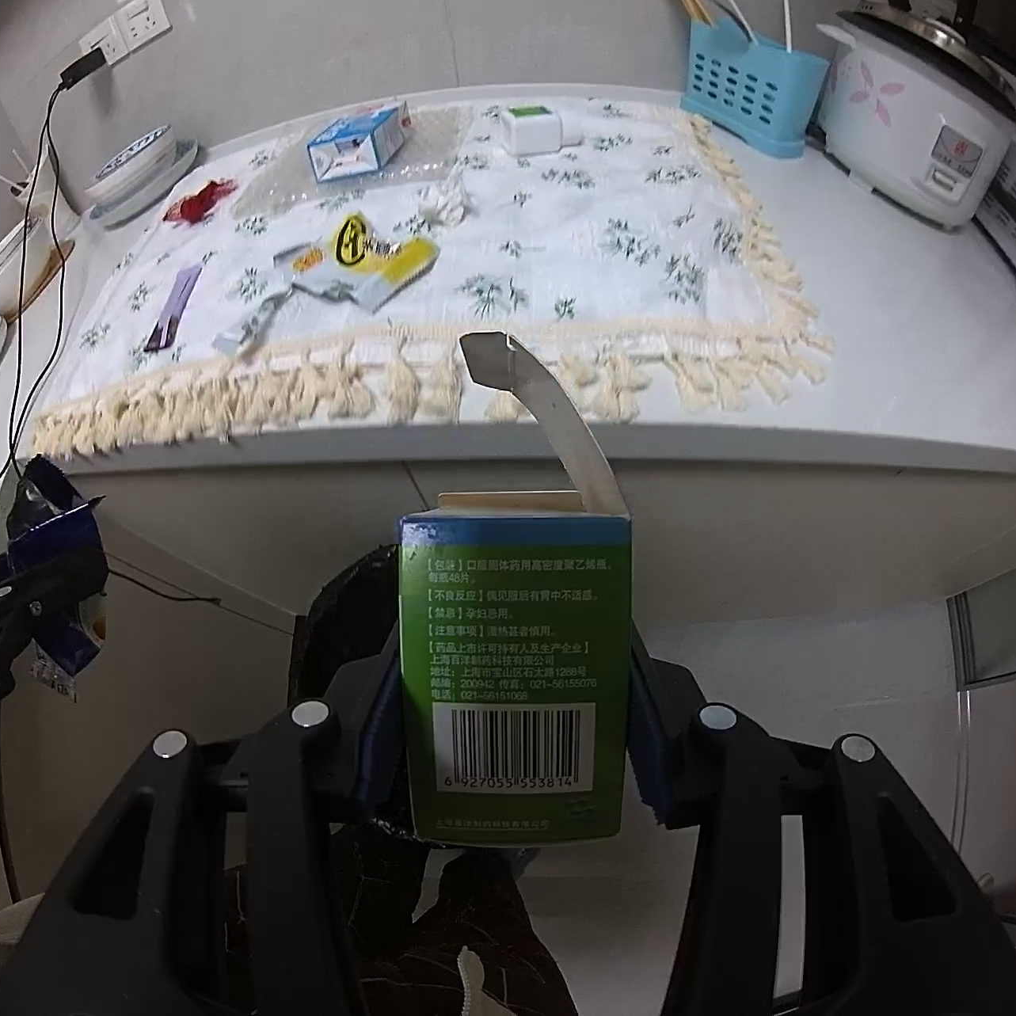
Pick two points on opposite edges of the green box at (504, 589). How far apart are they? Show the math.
Physical size ~ 4.6 cm
Edge pixels: (398, 589), (631, 589)
Apparent size = 631 - 398 = 233 px
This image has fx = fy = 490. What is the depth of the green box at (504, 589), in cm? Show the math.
Distance = focal length * physical size / apparent size = 490 * 4.6 / 233 = 9.7 cm
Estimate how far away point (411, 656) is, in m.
0.092
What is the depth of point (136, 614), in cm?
48.7
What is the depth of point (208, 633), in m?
0.652
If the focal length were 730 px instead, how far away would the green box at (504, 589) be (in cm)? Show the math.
Distance = focal length * physical size / apparent size = 730 * 4.6 / 233 = 14.4 cm
